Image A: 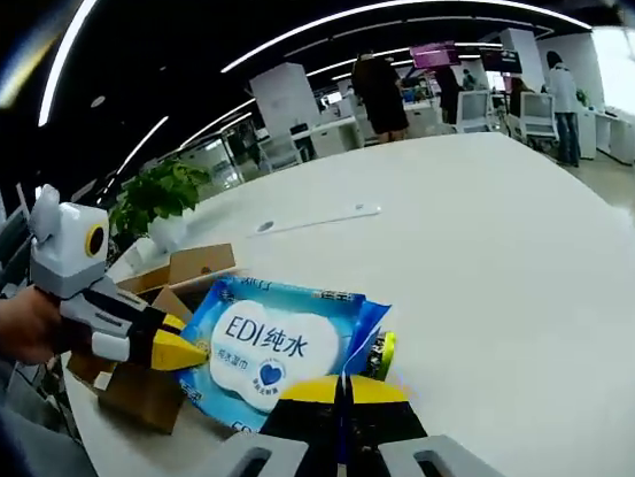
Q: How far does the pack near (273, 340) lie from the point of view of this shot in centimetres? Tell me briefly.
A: That's 15.0 centimetres.
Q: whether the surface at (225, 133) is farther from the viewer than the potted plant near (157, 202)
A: Yes
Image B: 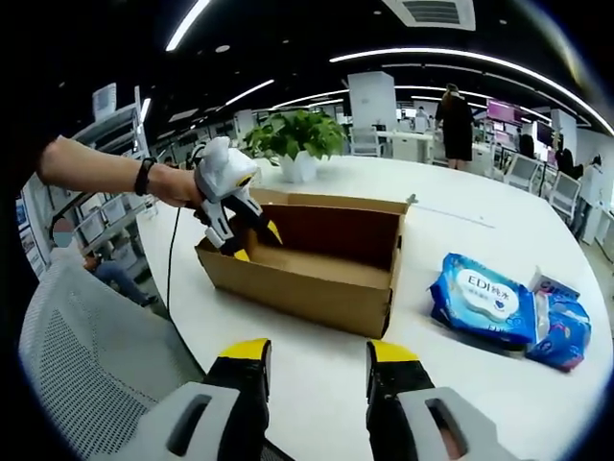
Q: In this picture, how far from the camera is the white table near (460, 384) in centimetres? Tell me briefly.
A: It's 14.0 centimetres away.
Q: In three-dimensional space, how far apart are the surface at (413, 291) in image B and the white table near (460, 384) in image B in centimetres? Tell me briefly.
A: I'd say 15.5 centimetres.
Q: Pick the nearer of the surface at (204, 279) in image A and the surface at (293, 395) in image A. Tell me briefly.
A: The surface at (293, 395) in image A.
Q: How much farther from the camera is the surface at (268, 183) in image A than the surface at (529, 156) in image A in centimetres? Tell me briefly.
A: The surface at (268, 183) in image A is 55.7 centimetres farther back.
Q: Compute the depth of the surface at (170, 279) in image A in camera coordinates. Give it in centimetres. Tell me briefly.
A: Close to 25.2 centimetres.
